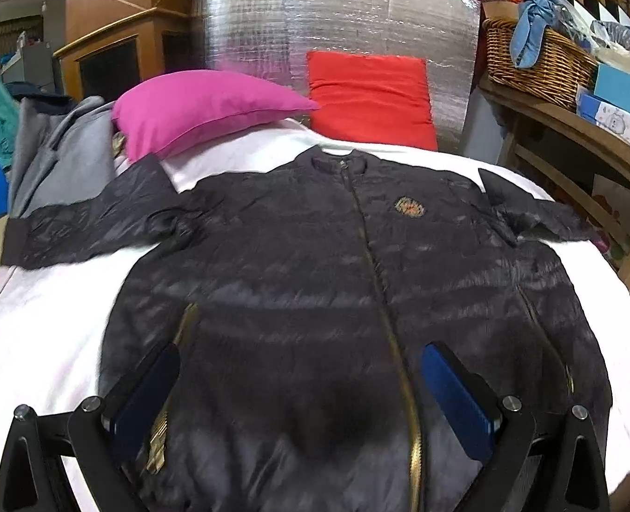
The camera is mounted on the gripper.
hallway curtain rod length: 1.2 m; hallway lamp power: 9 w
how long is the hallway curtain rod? the hallway curtain rod is 1.2 m long.
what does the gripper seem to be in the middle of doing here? it looks like it's about to fold or straighten the jacket laid out on the bed.
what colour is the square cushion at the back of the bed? bright red
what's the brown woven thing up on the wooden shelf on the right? it's a wicker basket with some cloth hanging over its edge.
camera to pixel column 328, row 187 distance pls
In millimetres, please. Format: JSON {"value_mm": 434}
